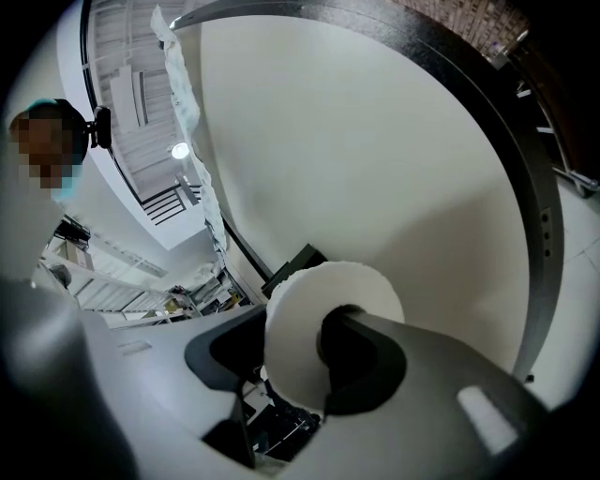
Does the camera see the surface at (346, 248) from a shorter distance than the surface at (208, 182)? -> Yes
How much distance separates the camera from the surface at (177, 205)? Reply in plain English. -> Depth: 262.4 cm.
Depth check: is the surface at (297, 250) in front of the surface at (207, 269) from the camera's point of view? -> Yes
depth from camera for the surface at (195, 249)
Reply in plain English. -> 263.9 cm.
Estimate depth: the surface at (426, 232). Reply in plain English. -> 8.3 cm.
Not the pixel distance, the real one: how far is the surface at (207, 269) from the surface at (346, 248)? Reply in plain English. -> The distance is about 354.1 cm.
